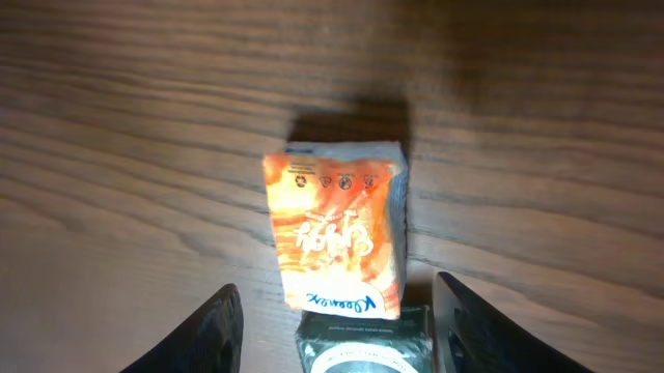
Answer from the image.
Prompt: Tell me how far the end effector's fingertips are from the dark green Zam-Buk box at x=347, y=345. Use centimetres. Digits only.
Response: 7.2

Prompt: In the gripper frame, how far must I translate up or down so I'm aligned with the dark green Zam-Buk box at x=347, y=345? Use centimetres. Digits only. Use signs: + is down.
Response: 6.1

